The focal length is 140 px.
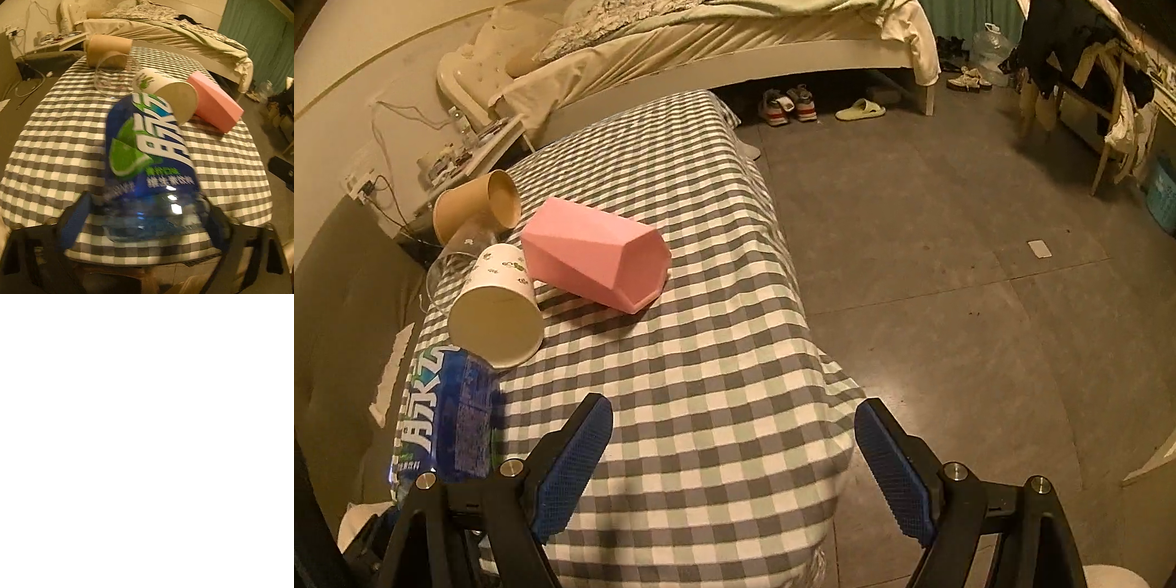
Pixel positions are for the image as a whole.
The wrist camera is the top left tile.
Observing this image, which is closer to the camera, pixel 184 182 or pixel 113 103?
pixel 184 182

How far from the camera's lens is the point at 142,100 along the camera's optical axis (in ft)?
0.345

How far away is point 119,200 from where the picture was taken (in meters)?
0.071

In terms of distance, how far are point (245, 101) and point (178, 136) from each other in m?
2.153

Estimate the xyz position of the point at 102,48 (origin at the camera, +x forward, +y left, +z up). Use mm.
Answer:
(217, 86, 199)

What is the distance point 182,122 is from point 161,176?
0.421ft

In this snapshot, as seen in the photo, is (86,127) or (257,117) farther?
(257,117)

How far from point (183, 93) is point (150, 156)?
0.339 feet

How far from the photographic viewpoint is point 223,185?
5.85 inches

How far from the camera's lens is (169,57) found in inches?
15.36

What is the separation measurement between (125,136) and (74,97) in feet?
0.554

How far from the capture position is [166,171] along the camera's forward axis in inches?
2.90

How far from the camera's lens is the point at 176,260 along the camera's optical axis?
9.4cm

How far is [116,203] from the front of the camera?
72 mm

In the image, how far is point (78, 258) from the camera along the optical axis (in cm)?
8.1

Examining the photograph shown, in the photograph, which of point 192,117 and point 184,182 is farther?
point 192,117

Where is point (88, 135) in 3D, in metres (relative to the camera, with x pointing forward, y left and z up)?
(0.158, 0.070, 0.015)
